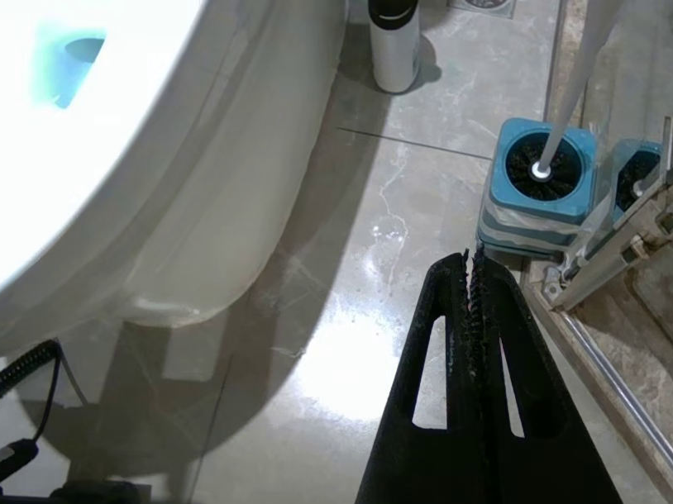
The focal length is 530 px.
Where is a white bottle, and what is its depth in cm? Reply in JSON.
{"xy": [395, 56], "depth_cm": 67.6}
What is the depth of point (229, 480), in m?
0.629
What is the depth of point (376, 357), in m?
0.669
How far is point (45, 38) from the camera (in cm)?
48.9
